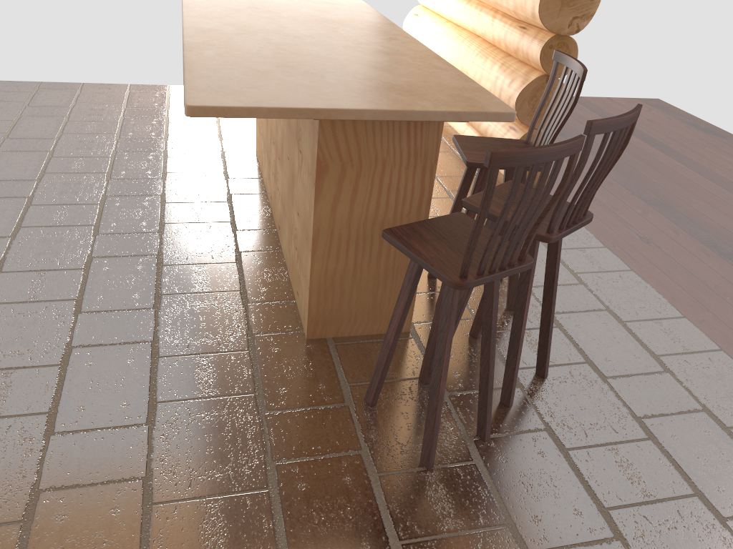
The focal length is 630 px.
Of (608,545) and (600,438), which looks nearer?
(608,545)

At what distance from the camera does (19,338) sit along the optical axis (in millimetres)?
2916

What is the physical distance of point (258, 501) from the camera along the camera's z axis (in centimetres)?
228

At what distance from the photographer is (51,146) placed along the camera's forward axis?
488 centimetres

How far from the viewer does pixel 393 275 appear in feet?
9.96

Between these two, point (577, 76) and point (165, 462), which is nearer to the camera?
point (165, 462)

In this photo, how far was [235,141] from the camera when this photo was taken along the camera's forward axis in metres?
5.34

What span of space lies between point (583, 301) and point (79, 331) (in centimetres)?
270

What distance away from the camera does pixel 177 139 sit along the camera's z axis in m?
5.24

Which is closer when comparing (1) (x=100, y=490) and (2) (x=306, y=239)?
(1) (x=100, y=490)

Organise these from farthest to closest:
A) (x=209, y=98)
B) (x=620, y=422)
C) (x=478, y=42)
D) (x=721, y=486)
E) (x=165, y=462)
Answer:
(x=478, y=42), (x=620, y=422), (x=721, y=486), (x=165, y=462), (x=209, y=98)

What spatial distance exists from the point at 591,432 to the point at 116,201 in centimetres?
321

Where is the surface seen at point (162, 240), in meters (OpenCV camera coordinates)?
(-1.22, -0.20, 3.80)

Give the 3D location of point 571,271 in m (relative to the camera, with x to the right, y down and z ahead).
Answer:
(1.28, -0.02, 3.96)

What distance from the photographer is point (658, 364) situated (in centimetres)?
321

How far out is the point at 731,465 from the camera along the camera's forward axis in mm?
2651

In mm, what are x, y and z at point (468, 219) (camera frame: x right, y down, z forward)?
(395, -212, 2457)

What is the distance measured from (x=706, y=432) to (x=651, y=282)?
4.36 feet

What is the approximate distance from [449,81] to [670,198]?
10.8 ft

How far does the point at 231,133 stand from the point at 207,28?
2423 mm

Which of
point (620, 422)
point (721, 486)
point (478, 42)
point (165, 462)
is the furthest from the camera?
point (478, 42)

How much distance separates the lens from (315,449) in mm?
2509

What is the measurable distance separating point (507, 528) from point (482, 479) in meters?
0.23
